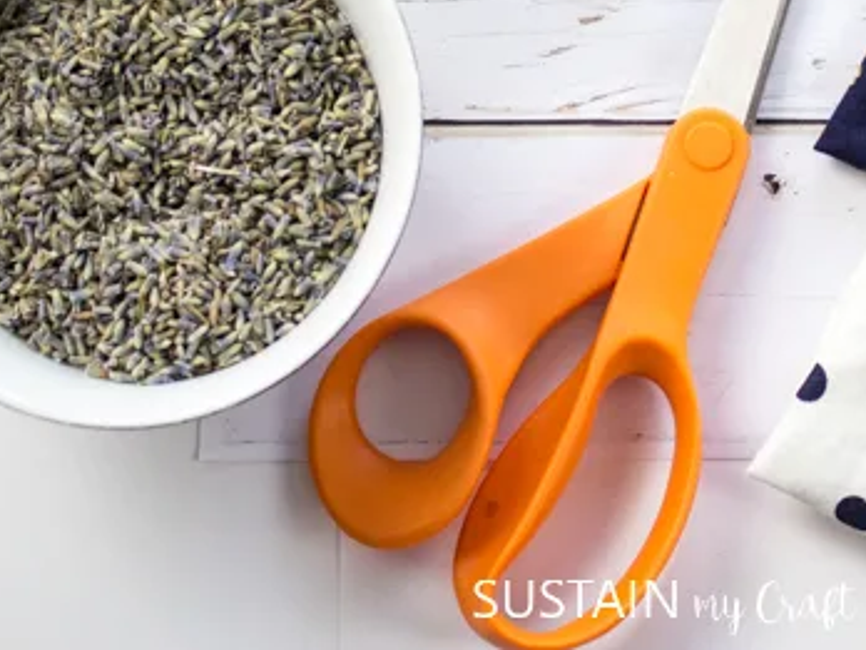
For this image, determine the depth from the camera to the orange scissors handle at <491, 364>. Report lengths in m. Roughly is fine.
~0.51 meters

